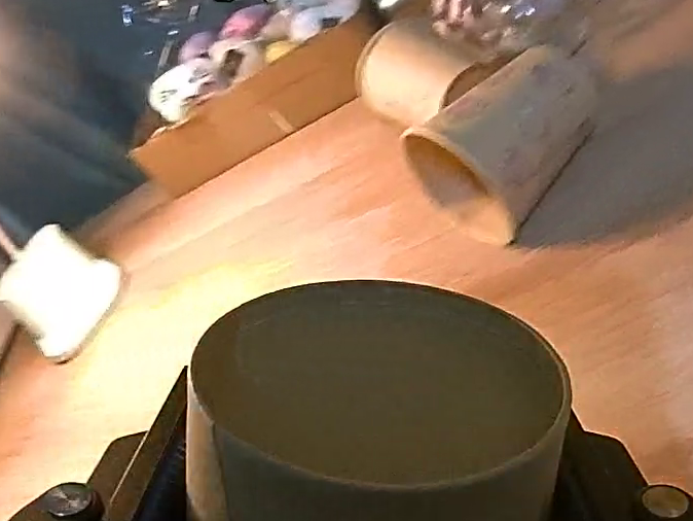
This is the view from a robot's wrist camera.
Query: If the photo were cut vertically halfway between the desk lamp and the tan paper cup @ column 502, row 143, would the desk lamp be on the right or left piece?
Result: Left
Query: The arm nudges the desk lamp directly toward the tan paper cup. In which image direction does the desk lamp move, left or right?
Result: Right
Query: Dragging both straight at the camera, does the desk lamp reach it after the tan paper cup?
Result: Yes
